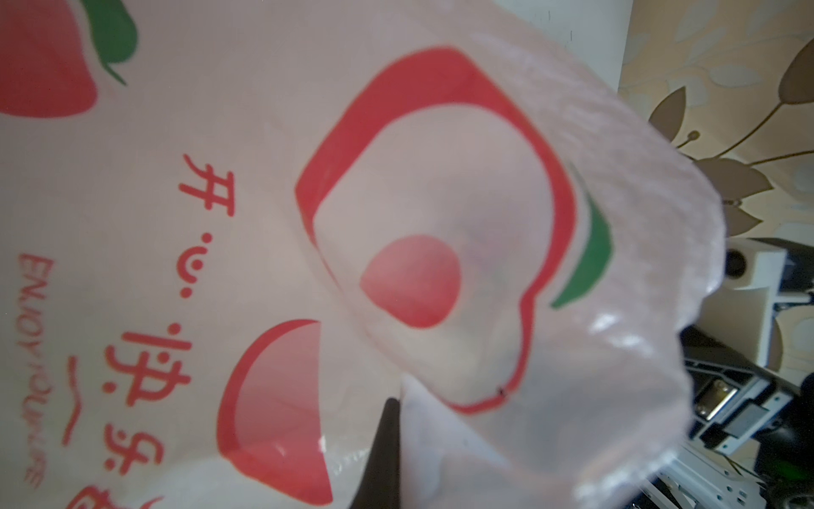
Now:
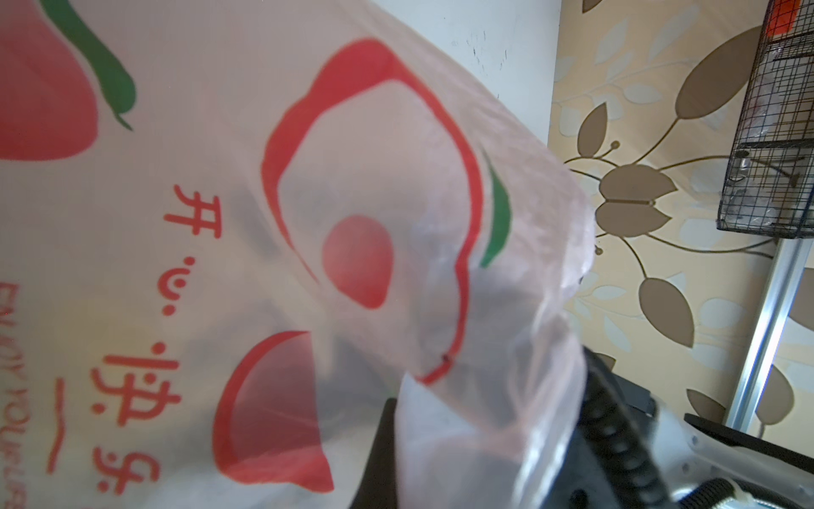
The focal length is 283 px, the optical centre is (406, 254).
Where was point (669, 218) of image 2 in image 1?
[759, 221]
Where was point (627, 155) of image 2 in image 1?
[708, 147]
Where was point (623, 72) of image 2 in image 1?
[710, 51]
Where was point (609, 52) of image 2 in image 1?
[693, 28]
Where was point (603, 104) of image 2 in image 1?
[681, 89]
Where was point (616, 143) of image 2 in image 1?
[695, 133]
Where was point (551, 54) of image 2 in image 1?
[622, 33]
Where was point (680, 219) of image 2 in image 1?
[774, 222]
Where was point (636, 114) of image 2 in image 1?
[724, 100]
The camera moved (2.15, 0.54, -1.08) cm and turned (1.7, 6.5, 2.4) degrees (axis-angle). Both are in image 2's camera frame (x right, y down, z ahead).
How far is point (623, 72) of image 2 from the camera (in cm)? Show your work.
In image 1: (710, 51)
Lens distortion: small, but non-square pixels can throw off triangulation
Depth ≈ 60.2 cm
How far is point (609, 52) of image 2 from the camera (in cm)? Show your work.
In image 1: (693, 28)
Lens distortion: small, but non-square pixels can throw off triangulation
Depth ≈ 61.2 cm
